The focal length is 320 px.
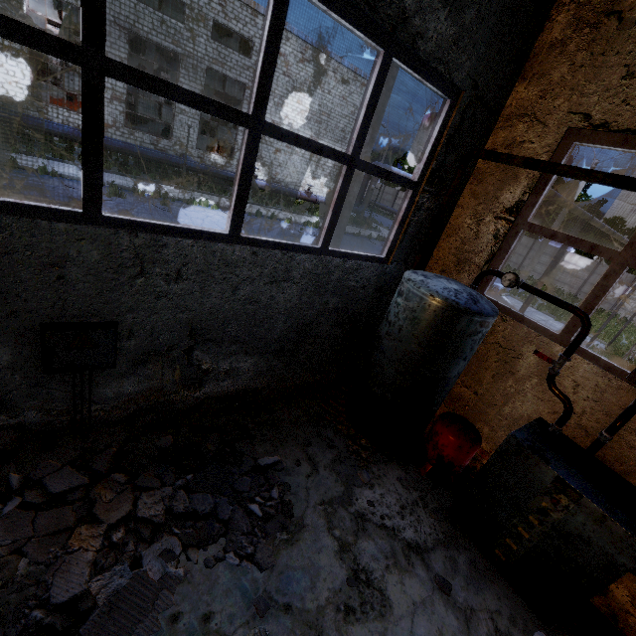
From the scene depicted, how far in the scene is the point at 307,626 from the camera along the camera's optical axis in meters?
2.96

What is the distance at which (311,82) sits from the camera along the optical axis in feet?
82.8

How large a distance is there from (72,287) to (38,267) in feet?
0.97

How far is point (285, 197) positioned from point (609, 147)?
84.2 ft

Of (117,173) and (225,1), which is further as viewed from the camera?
(225,1)

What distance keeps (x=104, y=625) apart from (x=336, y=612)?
2.02 metres

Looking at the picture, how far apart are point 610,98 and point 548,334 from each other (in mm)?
2943

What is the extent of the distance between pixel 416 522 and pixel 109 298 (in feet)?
15.2

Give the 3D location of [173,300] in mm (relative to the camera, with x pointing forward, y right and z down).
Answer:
(3609, -1641, -197)

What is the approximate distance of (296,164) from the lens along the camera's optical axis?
28.1 metres

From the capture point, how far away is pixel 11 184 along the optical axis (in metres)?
10.6

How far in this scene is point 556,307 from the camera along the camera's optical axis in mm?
21078

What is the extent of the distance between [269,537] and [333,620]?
954 millimetres

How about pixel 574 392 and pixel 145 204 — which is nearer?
pixel 574 392

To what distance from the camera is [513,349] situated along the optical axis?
4723 mm

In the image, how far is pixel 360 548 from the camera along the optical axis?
373cm

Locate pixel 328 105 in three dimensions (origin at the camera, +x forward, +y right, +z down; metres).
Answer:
(26.89, 0.88, -17.94)

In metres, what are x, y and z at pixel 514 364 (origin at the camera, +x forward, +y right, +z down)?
(4.71, 2.91, 0.69)

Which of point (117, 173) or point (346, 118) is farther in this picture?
point (346, 118)

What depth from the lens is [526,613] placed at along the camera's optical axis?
367 cm

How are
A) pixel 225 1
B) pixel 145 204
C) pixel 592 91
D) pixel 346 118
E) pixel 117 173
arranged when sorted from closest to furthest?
pixel 592 91, pixel 145 204, pixel 117 173, pixel 225 1, pixel 346 118

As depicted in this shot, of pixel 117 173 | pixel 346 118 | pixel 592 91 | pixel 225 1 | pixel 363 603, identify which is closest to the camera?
pixel 363 603

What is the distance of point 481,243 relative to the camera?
16.6ft
